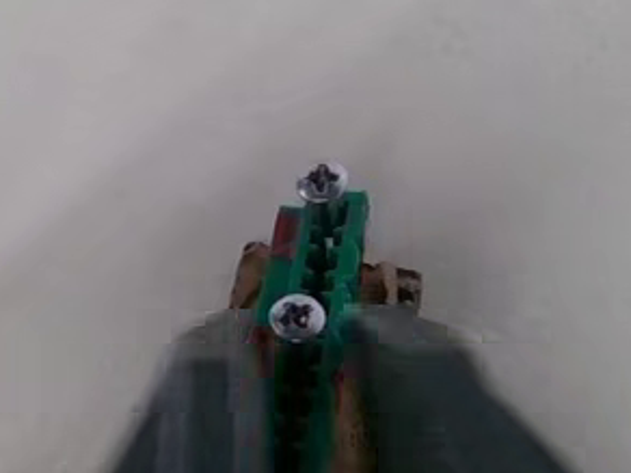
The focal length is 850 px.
### Which is further into the scene, pixel (78, 318) or pixel (202, 72)?
[A] pixel (202, 72) [B] pixel (78, 318)
A

### distance camera pixel (493, 130)
[A] 0.152 m [B] 0.230 m
A

### Compute the depth of pixel (290, 87) in camera coordinates.
[A] 0.158 m [B] 1.272 m [C] 0.317 m [D] 0.634 m
A

### How far away does pixel (37, 359) sit from the point where this was shot?
[A] 0.212 m [B] 0.127 m [C] 0.354 m
B

### Which has the lower depth value, pixel (16, 210) or pixel (284, 255)?
[A] pixel (16, 210) [B] pixel (284, 255)
B

### Checking: how far is pixel (290, 87) from pixel (37, 359)?
[A] 0.114 m [B] 0.023 m [C] 0.040 m [D] 0.067 m
D

